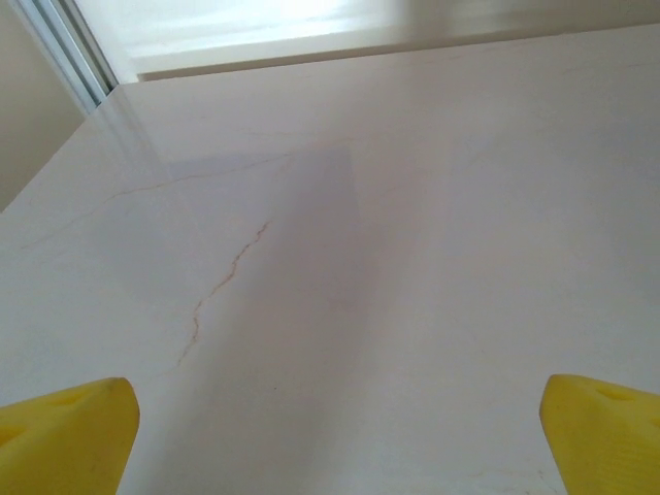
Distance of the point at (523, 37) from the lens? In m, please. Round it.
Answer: Estimated at 0.40 meters.
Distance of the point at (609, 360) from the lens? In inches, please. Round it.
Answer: 6 inches, roughly.
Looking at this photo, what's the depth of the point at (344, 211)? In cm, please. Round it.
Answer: Its depth is about 24 centimeters.
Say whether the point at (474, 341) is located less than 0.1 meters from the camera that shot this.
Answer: Nope
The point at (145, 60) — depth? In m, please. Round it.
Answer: 0.45 meters or so.
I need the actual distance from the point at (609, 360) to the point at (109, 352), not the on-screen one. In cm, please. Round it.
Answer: 22 centimeters
